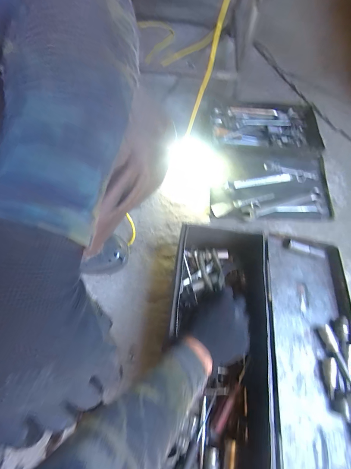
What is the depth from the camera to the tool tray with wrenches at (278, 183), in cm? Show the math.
Opposite edges: (210, 189), (328, 190)
Actual size across the view: about 32.6 cm
Size in the image = sqrt((328 - 210)^2 + (190 - 189)^2) = 118 px
Focal length: about 240 px
Depth = focal length * actual size / size in the image = 240 * 32.6 / 118 = 66.3 cm
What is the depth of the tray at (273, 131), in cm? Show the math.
Opposite edges: (212, 125), (319, 130)
Actual size across the view: about 32.9 cm
Size in the image = sqrt((319 - 212)^2 + (130 - 125)^2) = 107 px
Depth = focal length * actual size / size in the image = 240 * 32.9 / 107 = 73.8 cm
